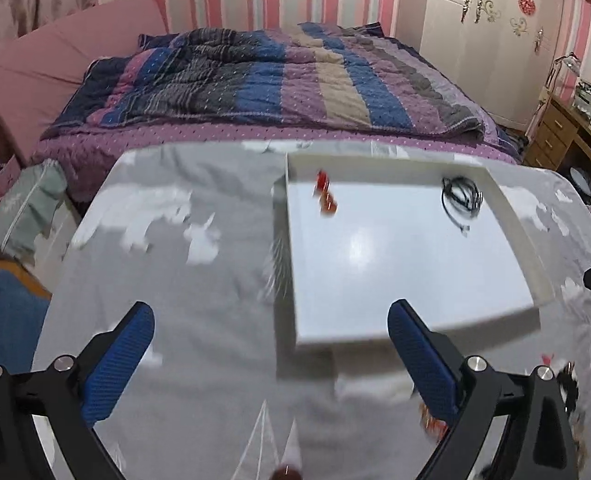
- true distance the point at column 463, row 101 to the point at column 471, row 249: 115.1 cm.
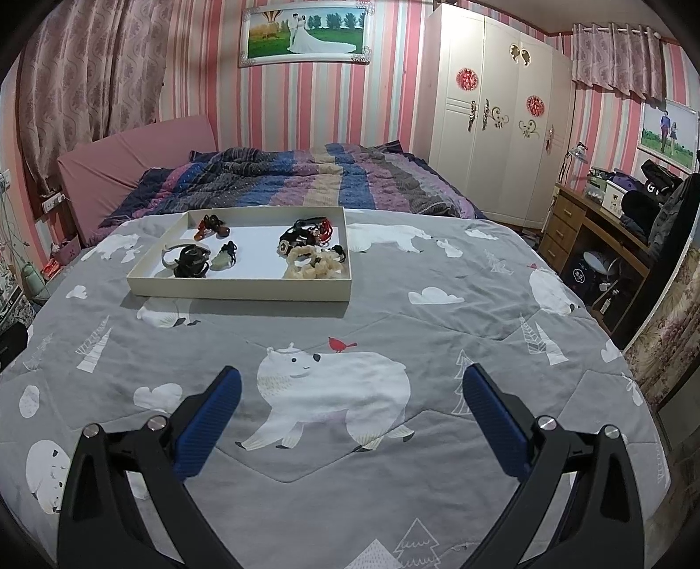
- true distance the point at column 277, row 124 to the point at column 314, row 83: 59.0 cm.
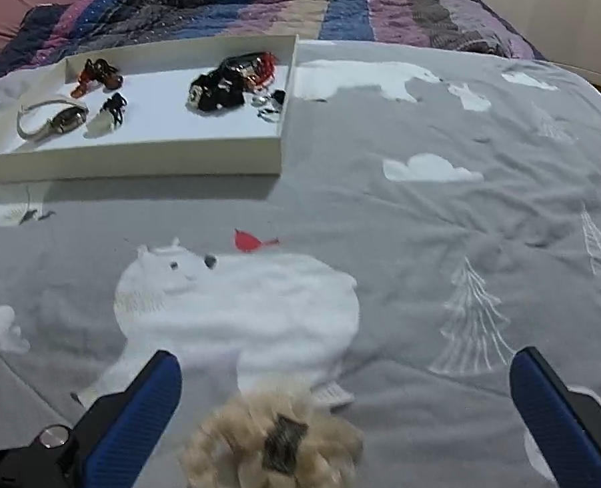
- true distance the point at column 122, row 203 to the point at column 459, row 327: 25.2 cm.
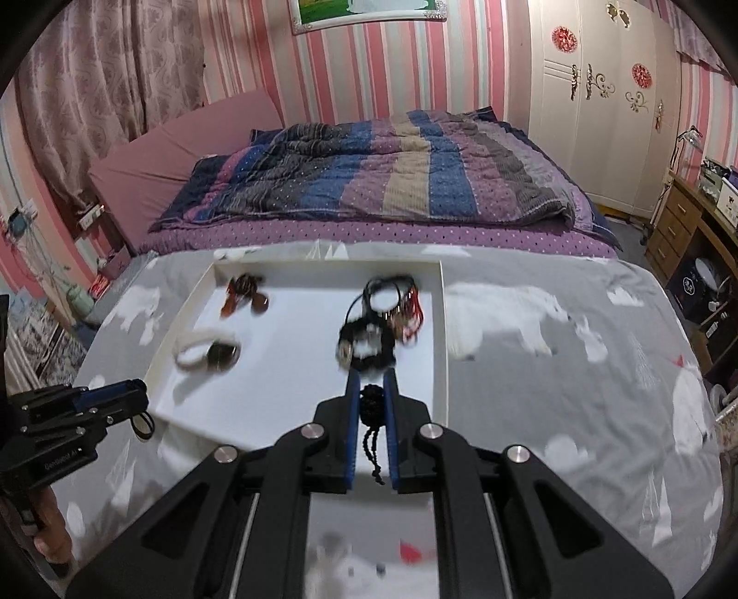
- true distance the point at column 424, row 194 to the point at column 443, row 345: 80.9 cm.
